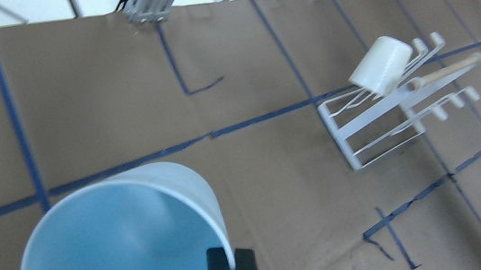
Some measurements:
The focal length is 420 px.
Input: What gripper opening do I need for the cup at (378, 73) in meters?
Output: about 0.060 metres
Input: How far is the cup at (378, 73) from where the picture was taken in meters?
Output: about 0.608 metres
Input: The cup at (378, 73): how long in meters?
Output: about 0.085 metres
